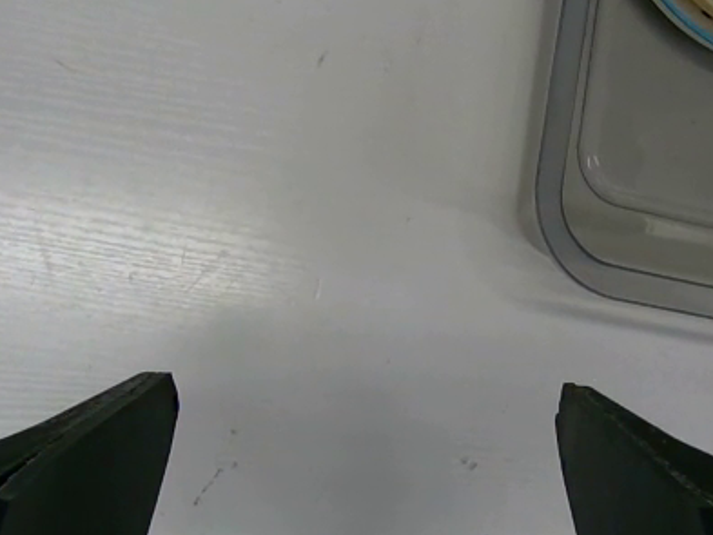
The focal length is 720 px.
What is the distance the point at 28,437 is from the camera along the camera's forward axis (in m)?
0.105

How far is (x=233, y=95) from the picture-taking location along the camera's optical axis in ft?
1.122

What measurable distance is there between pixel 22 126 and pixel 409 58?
7.15 inches

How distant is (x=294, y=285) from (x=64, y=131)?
4.84 inches

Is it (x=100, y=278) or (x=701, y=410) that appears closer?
(x=100, y=278)

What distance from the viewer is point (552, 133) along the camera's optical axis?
278mm

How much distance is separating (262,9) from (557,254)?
18.4cm

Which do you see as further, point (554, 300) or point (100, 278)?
point (554, 300)

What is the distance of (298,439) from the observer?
337mm

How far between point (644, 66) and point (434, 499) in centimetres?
25.7

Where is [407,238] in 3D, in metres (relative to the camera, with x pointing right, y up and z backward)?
(0.025, 0.014, -0.354)

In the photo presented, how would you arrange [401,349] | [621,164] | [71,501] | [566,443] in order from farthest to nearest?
[621,164] → [401,349] → [566,443] → [71,501]

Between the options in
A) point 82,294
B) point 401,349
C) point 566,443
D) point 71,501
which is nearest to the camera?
point 71,501

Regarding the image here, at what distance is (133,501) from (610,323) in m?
0.302

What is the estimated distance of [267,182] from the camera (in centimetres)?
34.2

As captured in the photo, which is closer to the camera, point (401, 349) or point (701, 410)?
point (401, 349)

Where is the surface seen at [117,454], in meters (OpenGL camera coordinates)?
(-0.041, -0.032, -0.121)

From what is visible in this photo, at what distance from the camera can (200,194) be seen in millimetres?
336

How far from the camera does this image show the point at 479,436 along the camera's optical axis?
35.5cm

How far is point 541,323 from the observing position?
365mm

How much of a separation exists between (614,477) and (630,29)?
340 mm

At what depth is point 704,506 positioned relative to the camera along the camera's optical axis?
0.077m

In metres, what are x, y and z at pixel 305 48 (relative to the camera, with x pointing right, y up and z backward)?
(-0.024, 0.105, -0.350)
